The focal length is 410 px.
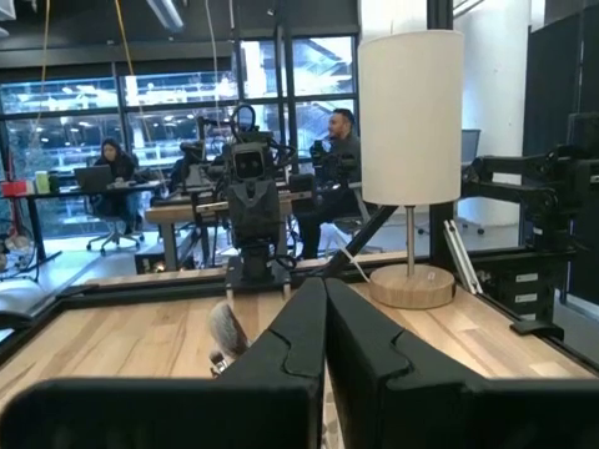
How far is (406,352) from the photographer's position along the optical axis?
0.218 feet

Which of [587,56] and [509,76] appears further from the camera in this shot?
[509,76]

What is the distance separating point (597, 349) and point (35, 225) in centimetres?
470.3

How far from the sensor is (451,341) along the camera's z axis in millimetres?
552

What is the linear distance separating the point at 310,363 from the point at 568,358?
0.56 meters

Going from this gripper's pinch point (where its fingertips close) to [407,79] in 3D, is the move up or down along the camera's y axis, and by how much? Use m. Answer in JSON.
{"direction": "up", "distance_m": 0.230}

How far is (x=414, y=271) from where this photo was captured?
0.74 meters

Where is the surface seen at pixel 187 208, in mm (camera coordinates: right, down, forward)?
(-557, -77, 2000)

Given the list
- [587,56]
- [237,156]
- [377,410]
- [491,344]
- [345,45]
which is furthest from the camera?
[345,45]

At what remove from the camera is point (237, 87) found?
4.34 m

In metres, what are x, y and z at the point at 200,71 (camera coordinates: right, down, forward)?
(-1.085, -1.668, 4.387)

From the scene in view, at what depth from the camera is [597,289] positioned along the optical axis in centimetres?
255.1

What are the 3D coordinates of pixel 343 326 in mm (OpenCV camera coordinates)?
(9, 20, 80)

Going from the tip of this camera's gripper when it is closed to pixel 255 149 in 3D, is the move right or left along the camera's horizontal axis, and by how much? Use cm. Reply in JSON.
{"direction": "left", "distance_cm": 7.7}

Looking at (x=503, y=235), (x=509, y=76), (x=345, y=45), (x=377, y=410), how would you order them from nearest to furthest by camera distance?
(x=377, y=410) → (x=509, y=76) → (x=503, y=235) → (x=345, y=45)

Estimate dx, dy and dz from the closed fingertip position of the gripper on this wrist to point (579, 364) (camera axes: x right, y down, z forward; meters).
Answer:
(0.321, 0.145, 0.368)

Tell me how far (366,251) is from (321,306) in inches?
35.94

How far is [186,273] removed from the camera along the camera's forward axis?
0.91 m

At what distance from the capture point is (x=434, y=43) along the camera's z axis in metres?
0.57

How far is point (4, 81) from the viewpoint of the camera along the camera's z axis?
422.9cm

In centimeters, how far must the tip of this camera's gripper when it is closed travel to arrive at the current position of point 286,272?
70.0

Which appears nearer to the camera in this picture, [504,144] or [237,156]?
[237,156]

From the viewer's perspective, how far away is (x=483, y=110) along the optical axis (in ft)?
13.04

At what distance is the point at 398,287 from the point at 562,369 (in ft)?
0.84

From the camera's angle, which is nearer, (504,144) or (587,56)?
(587,56)

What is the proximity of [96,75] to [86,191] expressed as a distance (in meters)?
1.36

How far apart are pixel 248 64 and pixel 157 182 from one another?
1614 millimetres
